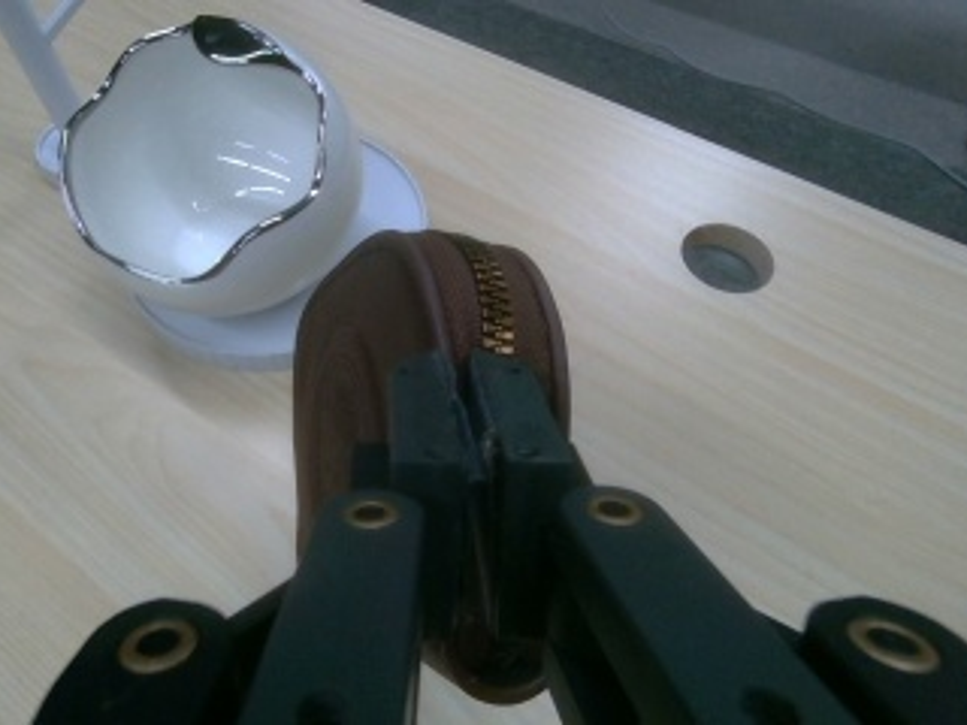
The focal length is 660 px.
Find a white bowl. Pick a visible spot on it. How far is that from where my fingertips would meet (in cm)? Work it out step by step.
Where the fingertips would meet: at (446, 400), depth ≈ 11.2 cm
White bowl: at (210, 146), depth ≈ 33.7 cm
Ahead = object depth − fingertip depth = 33.7 − 11.2 = 22.5 cm
Right of the fingertips ≈ -10.4 cm
Down from the fingertips ≈ -11.7 cm
Distance = √(ahead² + right² + down²) = √(22.5² + (-10.4)² + (-11.7)²) = 27.4 cm
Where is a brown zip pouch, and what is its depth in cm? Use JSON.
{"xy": [433, 291], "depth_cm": 12.8}
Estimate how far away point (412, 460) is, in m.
0.078
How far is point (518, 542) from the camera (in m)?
0.079
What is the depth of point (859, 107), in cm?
140.5
